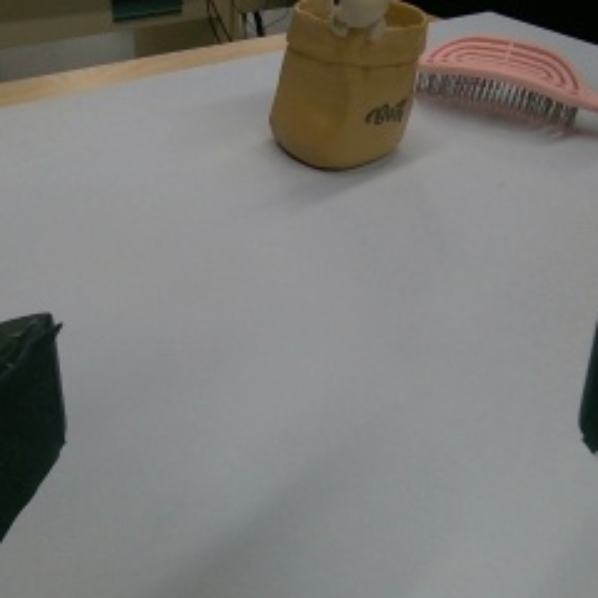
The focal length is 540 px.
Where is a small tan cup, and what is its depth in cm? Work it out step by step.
Location: (347, 78)
Endpoints: (283, 68), (412, 96)
Apparent size = sqrt((412 - 283)**2 + (96 - 68)**2) = 132 px
Actual size ~ 7.5 cm
Distance from the camera = focal length * actual size / apparent size = 540 * 7.5 / 132 = 30.7 cm
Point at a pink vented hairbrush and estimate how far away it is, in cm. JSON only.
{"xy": [504, 75], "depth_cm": 38.2}
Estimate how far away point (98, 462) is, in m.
0.167
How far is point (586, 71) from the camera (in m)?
0.492
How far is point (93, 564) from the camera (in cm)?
14.4
